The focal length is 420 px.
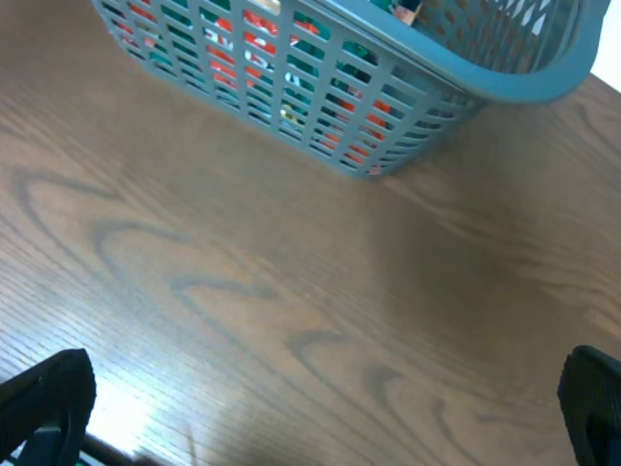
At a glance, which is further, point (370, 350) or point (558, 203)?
point (558, 203)

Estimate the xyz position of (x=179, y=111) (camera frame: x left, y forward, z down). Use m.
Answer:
(0.149, 0.486, -0.139)

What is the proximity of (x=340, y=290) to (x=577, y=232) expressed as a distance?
33.2 centimetres

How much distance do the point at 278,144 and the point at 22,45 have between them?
0.985 ft

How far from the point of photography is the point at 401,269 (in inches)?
19.01

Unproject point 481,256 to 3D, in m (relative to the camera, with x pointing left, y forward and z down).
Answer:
(-0.210, 0.503, 0.029)

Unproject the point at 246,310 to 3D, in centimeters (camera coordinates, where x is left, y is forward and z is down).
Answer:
(6.6, 44.5, 8.1)

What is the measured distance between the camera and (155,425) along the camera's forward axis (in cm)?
40.8

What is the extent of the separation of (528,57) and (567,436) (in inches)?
16.60

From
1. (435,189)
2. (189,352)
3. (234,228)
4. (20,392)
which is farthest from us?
(435,189)

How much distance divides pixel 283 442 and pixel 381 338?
14.5cm

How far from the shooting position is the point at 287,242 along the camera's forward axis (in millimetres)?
470

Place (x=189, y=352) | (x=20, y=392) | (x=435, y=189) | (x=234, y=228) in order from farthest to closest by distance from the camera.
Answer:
(x=435, y=189) > (x=234, y=228) > (x=189, y=352) > (x=20, y=392)

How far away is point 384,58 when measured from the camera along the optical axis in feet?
0.840

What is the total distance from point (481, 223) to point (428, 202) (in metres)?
0.073

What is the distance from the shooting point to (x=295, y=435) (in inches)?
16.71

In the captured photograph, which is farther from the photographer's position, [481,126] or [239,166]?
[481,126]

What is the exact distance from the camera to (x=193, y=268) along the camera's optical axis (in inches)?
17.61

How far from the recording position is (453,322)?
477mm

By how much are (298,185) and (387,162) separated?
115 mm

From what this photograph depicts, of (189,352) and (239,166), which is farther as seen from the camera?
(239,166)

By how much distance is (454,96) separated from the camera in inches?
10.45

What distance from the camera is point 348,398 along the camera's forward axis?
440 millimetres
